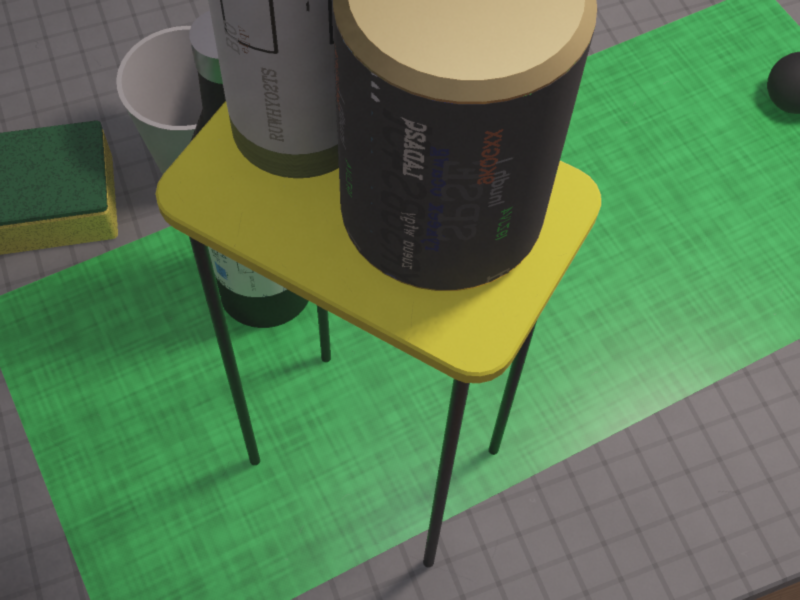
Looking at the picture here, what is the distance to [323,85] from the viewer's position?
0.358m

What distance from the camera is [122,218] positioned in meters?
0.711

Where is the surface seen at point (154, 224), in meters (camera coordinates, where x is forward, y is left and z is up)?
(0.709, 0.161, 0.049)

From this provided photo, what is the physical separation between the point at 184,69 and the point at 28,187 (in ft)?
0.407

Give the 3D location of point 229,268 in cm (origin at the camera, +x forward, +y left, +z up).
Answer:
(61.6, 9.7, 1.8)

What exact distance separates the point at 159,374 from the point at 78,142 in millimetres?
161

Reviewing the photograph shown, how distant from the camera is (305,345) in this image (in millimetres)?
669

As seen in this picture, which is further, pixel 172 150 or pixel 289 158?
pixel 172 150

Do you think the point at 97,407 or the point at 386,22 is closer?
the point at 386,22

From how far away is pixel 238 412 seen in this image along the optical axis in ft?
1.843

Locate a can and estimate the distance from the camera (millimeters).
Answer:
(453, 129), 295 millimeters

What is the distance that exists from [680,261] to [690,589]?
21.4cm

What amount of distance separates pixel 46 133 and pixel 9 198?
0.053 metres

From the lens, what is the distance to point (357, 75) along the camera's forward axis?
298 mm

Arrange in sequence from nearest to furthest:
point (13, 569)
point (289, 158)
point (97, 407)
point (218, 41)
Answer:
1. point (218, 41)
2. point (289, 158)
3. point (13, 569)
4. point (97, 407)

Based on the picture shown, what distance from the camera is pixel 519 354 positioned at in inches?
20.47

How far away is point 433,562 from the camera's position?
0.600 meters

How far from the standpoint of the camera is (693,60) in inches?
31.06
